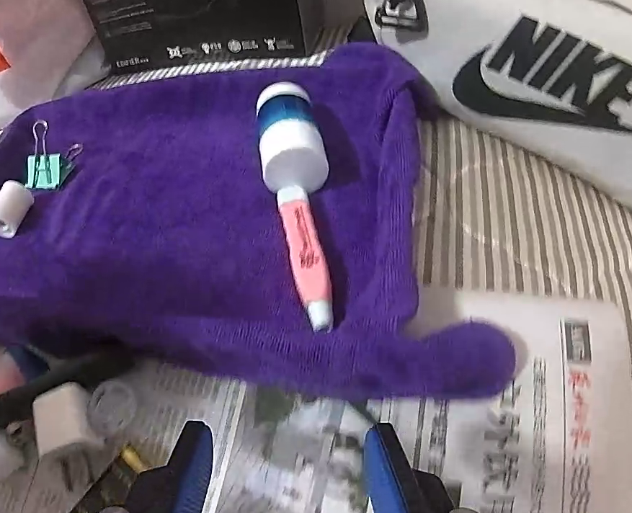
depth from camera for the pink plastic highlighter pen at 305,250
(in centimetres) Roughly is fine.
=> 21 centimetres
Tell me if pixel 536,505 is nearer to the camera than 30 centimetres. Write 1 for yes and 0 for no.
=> 1
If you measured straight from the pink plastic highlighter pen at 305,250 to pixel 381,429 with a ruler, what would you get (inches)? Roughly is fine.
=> 5 inches
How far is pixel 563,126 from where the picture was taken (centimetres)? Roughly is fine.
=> 23 centimetres
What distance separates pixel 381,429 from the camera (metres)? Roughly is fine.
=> 0.11 metres
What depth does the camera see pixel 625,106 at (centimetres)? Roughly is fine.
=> 19 centimetres
